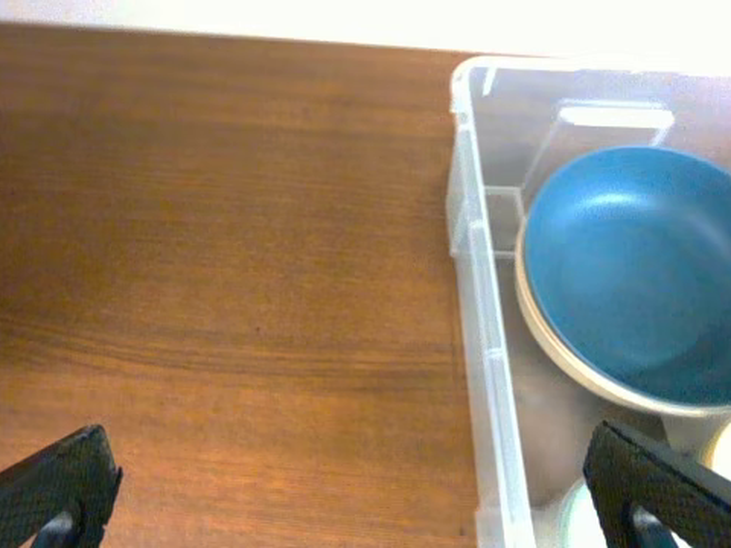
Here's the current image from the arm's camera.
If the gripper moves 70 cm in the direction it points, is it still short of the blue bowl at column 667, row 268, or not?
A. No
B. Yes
A
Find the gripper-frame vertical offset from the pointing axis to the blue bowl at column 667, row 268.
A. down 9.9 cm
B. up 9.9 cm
A
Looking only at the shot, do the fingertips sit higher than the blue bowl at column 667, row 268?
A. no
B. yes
A
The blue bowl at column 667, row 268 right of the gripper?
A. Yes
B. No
A
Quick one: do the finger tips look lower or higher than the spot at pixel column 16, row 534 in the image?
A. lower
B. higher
B
